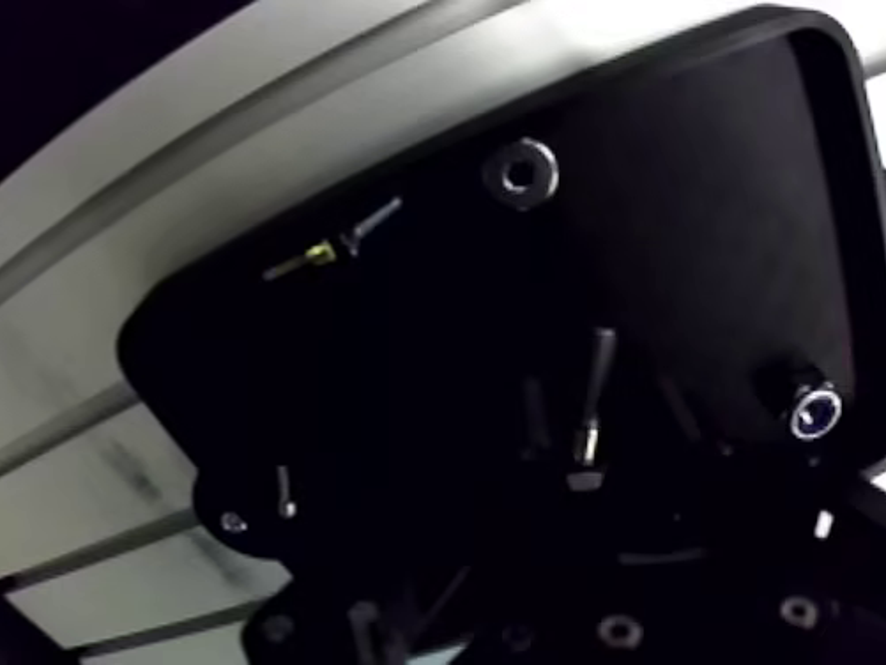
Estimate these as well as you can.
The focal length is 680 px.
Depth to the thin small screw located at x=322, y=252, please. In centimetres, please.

Around 15.8 cm.

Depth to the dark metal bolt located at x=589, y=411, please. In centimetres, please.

Around 18.0 cm.

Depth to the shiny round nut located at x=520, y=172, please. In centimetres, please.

Around 15.6 cm.

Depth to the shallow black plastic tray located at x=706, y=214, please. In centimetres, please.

Around 16.3 cm.

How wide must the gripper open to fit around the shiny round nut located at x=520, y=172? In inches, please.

Around 0.7 in.

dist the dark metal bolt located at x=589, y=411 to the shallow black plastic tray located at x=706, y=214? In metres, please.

Around 0.060 m.

